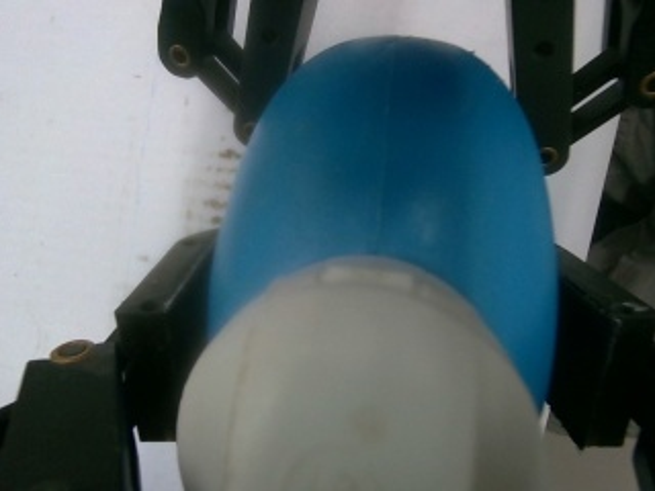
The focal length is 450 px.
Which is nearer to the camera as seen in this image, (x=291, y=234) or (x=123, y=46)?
(x=291, y=234)

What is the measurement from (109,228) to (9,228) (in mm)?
78

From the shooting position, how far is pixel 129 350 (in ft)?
0.231

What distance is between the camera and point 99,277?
312 millimetres

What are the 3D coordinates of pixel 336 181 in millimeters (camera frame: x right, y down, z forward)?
(1, -9, 60)

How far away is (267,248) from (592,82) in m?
0.063

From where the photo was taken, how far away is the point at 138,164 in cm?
30.4

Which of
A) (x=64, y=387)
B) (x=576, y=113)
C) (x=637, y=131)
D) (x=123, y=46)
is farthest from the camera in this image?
(x=637, y=131)

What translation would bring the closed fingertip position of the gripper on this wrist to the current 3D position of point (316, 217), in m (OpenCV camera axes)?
(-0.009, -0.011, -0.051)

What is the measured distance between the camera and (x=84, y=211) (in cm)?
31.0

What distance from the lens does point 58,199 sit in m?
0.311

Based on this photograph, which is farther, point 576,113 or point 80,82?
point 80,82

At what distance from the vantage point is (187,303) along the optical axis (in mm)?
76

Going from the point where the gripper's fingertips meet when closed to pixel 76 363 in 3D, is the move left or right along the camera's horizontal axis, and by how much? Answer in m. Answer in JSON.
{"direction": "left", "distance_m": 0.046}

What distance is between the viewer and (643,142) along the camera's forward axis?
39.0 cm

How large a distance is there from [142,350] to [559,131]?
8.2cm

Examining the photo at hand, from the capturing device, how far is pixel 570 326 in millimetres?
78

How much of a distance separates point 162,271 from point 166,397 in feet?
0.075

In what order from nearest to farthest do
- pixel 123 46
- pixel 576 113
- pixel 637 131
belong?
pixel 576 113 < pixel 123 46 < pixel 637 131

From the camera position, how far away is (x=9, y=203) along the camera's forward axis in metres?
0.315

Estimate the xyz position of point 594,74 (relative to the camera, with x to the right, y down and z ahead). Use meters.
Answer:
(0.046, -0.030, 0.077)

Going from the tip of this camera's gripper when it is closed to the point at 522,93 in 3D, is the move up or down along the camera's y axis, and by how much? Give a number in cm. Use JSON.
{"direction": "up", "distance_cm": 3.4}

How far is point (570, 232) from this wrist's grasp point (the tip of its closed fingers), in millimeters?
223

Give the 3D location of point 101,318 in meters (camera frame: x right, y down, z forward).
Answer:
(-0.162, 0.052, 0.314)

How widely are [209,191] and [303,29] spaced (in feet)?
0.718

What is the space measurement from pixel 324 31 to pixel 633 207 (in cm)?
36.2

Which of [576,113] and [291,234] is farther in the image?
[576,113]
